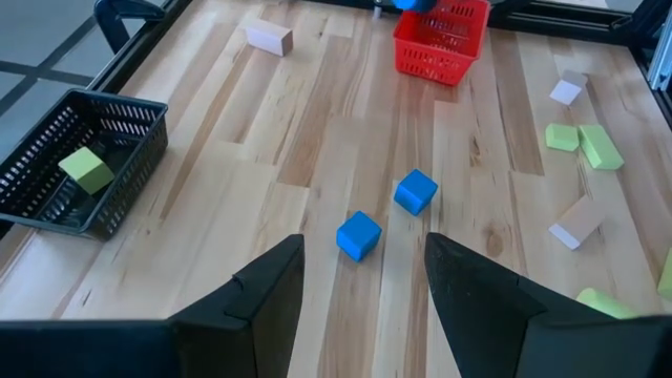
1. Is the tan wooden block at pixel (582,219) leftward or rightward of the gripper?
Right
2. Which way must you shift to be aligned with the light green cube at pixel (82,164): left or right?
Left
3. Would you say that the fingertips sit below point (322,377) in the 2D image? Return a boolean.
False
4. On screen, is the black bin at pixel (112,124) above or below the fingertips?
Above
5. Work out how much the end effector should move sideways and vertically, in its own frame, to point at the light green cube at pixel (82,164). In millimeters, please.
270 mm left / 34 mm down
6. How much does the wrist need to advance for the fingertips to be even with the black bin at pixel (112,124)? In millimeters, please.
294 mm
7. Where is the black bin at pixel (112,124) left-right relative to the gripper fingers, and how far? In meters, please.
0.271 m left
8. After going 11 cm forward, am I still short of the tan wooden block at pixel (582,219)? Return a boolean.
True
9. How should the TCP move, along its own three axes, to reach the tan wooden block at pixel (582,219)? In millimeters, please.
243 mm right / 91 mm down / 224 mm forward
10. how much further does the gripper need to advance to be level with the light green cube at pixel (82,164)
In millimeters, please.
232 mm
